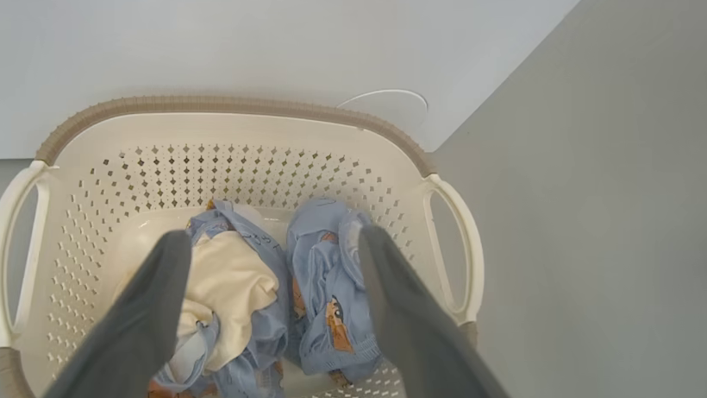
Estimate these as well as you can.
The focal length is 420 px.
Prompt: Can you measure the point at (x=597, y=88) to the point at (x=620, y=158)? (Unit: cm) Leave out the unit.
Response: 12.6

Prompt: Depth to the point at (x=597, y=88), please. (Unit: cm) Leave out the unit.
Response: 69.4

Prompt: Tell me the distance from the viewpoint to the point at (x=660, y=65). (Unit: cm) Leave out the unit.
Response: 78.6

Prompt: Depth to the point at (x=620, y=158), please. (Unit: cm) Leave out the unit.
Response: 63.8

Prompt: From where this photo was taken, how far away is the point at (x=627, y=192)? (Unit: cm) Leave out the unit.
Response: 61.2

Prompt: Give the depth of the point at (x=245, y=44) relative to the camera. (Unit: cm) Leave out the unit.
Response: 27.8

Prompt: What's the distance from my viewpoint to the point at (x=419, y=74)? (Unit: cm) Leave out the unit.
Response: 35.9

